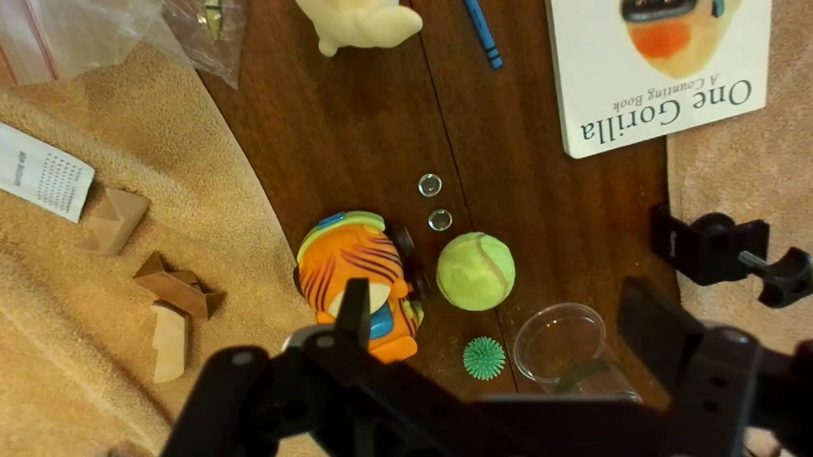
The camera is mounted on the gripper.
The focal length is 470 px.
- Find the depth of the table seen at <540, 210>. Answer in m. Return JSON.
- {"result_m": 0.401}
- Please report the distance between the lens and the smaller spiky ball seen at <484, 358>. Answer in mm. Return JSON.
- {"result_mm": 420}
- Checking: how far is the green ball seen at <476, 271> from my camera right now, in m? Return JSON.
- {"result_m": 0.349}
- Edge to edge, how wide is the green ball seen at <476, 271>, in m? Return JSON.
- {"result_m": 0.061}
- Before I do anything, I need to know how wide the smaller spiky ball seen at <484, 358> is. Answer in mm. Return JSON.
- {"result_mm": 38}
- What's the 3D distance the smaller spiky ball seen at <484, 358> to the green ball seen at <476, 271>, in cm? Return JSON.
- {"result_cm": 11.1}
